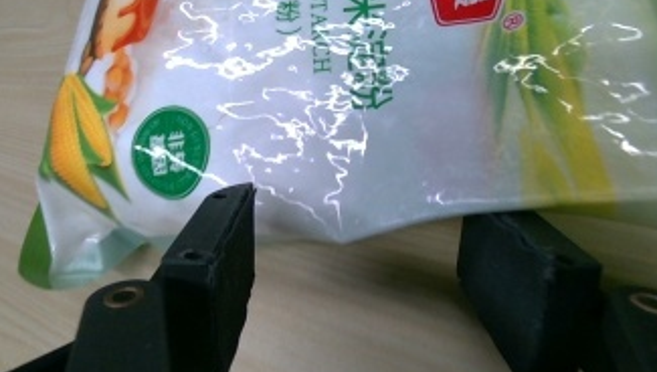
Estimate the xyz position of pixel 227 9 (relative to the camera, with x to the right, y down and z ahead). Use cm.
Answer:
(-2.8, -5.0, 12.2)

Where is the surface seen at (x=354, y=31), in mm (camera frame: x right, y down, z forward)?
(7, -39, 111)

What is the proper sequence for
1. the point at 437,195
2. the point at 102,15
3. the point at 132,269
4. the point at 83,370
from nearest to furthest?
the point at 83,370, the point at 437,195, the point at 102,15, the point at 132,269

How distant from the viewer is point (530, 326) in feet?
0.234

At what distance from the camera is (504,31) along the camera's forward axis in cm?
9.9

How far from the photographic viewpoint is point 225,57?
11.9 centimetres

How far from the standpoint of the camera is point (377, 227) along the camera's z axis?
0.104m

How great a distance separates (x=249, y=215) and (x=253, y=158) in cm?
2.9

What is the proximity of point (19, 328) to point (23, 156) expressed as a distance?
9.3 centimetres

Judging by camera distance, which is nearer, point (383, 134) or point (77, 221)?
point (383, 134)

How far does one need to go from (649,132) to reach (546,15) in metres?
0.032

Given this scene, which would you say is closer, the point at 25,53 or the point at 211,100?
the point at 211,100

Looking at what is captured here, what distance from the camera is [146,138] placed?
0.392 ft

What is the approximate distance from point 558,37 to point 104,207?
129mm

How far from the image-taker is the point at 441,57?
103mm

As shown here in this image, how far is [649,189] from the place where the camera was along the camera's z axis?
0.086 metres

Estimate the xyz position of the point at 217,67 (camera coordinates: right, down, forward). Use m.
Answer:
(-0.030, -0.032, 0.118)

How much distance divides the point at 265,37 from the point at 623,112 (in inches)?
3.34

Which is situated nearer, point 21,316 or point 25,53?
point 21,316

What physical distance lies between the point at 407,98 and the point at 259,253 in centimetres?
6.9

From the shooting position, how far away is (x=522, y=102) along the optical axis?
96 millimetres

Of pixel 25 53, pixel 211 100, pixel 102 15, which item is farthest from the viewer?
pixel 25 53

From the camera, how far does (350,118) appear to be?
0.355 feet
